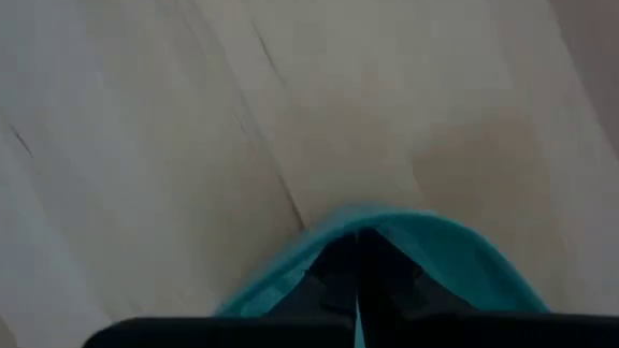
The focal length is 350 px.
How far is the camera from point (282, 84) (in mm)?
129

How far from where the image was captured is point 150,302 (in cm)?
14.2

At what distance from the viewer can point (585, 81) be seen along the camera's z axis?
0.410ft

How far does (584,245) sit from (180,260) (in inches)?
6.24

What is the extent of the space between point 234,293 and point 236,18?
10.5 cm

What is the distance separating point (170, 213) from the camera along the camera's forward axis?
0.449ft

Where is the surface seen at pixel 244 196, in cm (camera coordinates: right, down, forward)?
(-2.5, 0.9, 13.5)

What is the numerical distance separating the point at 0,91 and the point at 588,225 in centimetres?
22.9

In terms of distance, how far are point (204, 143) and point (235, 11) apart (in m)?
0.049

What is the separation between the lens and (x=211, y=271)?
0.457 ft

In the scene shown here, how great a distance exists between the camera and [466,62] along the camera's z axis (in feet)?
0.412

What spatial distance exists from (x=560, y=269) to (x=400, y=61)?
0.102 m

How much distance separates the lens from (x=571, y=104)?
126 millimetres

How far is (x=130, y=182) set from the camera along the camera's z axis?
0.445 feet

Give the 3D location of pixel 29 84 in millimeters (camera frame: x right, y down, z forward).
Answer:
(-105, -34, 132)

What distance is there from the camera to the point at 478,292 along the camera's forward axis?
0.137 m

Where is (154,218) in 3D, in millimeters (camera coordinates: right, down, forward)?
(-61, 18, 137)
